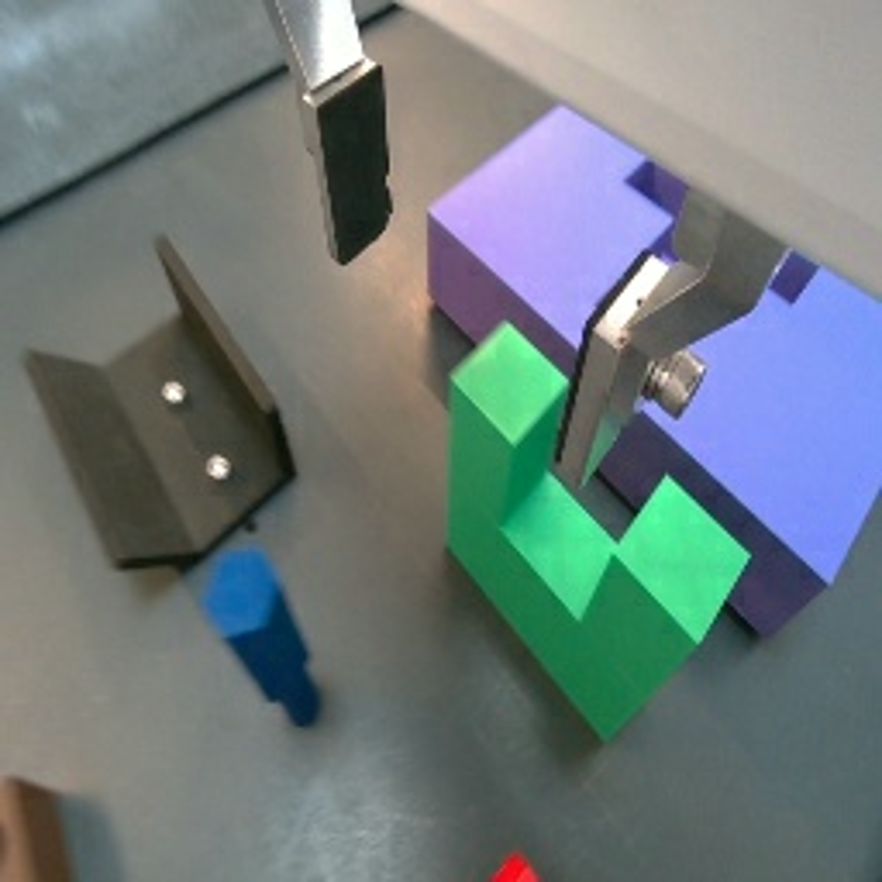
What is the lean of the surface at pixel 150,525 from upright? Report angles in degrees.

39

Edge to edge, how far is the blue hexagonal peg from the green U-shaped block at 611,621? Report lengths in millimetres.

74

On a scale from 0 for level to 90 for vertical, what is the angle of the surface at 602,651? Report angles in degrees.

90

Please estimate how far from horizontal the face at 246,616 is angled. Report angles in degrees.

2

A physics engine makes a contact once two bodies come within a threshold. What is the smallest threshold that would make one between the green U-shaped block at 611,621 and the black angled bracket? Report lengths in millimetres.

84

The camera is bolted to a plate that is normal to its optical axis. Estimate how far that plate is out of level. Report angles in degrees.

34

